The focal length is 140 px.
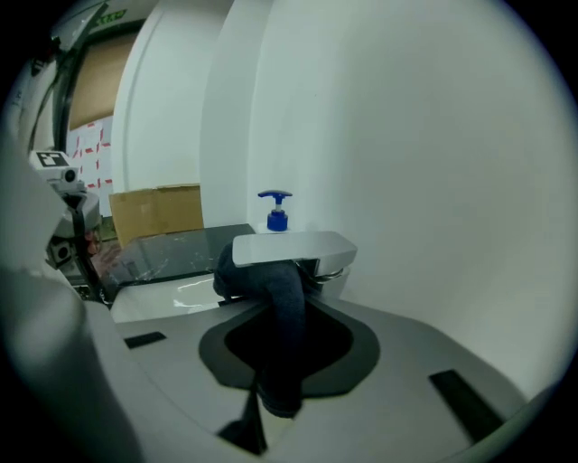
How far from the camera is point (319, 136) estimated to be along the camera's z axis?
196 mm

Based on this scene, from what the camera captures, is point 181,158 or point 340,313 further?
point 181,158

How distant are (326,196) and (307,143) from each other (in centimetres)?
11.0

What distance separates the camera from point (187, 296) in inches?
9.31

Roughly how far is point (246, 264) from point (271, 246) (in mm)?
27

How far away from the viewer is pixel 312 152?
217mm

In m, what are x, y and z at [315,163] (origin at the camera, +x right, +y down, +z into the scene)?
(0.043, -0.109, 0.214)

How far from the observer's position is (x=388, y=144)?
0.111 metres

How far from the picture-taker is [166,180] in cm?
65.0

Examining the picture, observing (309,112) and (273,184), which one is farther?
(273,184)

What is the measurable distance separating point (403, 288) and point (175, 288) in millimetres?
413

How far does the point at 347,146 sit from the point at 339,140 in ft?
0.062

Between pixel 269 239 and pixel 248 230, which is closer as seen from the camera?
pixel 269 239

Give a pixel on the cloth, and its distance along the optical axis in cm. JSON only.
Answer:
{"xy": [282, 302], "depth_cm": 8.4}

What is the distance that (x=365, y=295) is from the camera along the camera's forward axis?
0.161 m

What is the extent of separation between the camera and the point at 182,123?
56.9 cm

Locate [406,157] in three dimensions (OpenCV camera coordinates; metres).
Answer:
(0.114, -0.069, 0.099)

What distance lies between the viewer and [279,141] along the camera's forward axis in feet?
1.000
